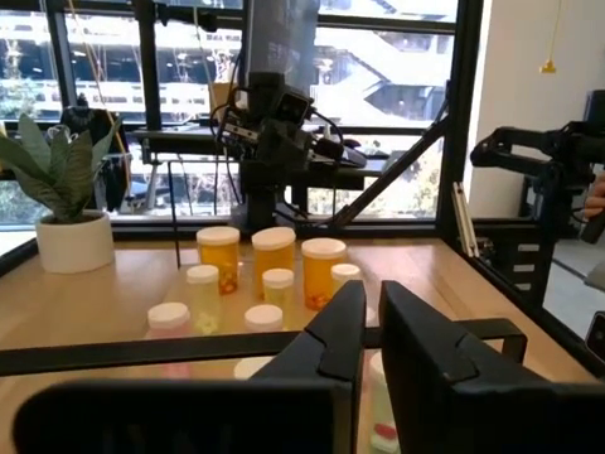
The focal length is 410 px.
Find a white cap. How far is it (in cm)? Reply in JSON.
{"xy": [264, 315], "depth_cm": 28.6}
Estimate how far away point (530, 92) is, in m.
2.779
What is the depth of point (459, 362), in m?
0.063
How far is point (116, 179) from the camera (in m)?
2.195
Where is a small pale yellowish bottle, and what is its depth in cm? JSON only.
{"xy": [202, 275], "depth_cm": 35.4}
